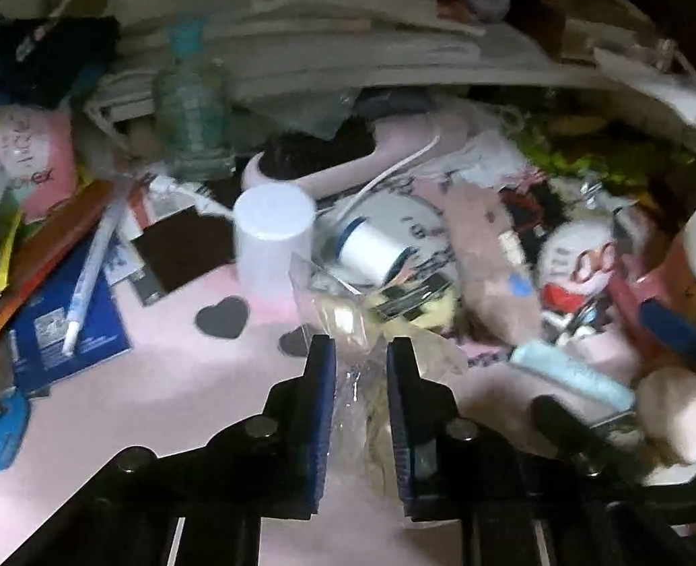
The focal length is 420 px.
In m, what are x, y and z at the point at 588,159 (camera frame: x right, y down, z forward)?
(0.237, -0.116, 0.343)

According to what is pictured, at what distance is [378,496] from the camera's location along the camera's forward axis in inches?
6.47

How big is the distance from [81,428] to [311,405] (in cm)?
14.4

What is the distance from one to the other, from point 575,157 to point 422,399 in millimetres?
361

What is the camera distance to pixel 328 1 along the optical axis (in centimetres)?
25.2

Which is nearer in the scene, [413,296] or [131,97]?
[413,296]

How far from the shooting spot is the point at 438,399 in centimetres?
9.5

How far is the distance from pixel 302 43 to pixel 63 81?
16.4 cm

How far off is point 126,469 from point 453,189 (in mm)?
234

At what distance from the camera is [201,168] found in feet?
0.87

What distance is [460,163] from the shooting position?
0.32 meters

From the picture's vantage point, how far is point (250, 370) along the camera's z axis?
0.649 feet

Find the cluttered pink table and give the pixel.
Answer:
(19, 459)

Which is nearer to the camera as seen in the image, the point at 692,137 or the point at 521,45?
the point at 521,45

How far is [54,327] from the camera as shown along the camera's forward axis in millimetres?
185

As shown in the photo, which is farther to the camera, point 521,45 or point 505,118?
point 505,118

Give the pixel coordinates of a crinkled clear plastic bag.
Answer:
(354,323)

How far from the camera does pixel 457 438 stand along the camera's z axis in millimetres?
79

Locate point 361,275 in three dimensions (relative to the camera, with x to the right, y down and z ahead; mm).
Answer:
(8, -4, 227)
